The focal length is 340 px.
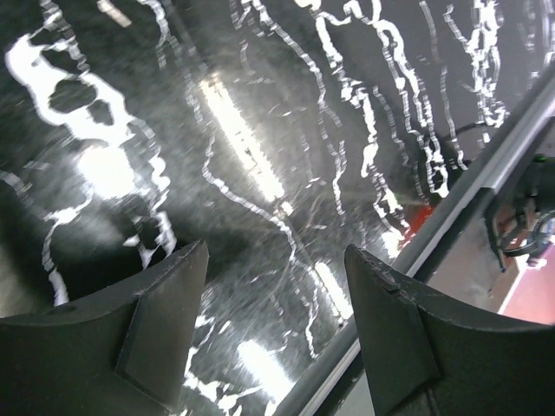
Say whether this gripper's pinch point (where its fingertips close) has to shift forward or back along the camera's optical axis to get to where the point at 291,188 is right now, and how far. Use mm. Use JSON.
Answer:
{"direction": "forward", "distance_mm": 32}

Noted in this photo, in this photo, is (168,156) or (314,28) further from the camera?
(314,28)

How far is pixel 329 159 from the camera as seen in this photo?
0.642 feet

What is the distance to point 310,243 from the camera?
7.56 inches

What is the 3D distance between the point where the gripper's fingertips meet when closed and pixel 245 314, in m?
0.042

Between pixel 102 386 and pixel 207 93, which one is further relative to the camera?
pixel 207 93

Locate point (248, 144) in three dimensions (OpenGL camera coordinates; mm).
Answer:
(-15, 32, -163)

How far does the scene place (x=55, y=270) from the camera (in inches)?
4.79

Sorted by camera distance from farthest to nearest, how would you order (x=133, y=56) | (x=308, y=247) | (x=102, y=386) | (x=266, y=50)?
(x=308, y=247)
(x=266, y=50)
(x=133, y=56)
(x=102, y=386)

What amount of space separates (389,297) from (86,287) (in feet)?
0.360

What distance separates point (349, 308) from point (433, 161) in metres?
0.132

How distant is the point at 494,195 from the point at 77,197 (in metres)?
0.342

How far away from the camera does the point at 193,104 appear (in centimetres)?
14.6

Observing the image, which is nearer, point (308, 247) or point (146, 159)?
point (146, 159)

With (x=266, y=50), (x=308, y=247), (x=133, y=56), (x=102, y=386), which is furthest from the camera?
(x=308, y=247)

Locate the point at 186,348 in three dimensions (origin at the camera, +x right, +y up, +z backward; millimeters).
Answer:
(-34, -51, -124)

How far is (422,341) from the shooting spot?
7.4 centimetres

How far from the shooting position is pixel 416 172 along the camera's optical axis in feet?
0.811

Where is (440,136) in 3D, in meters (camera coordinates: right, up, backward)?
(0.126, 0.058, -0.262)

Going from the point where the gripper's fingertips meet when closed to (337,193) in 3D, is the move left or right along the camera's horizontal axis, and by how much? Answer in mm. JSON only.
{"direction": "right", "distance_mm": 37}

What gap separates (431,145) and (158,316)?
0.769 ft

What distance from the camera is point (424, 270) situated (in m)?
0.271

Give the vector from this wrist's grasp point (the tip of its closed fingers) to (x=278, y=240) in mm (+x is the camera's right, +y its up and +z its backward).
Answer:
(2, 4, -30)

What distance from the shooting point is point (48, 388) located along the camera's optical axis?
0.054 meters

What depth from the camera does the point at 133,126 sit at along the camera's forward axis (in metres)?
0.133
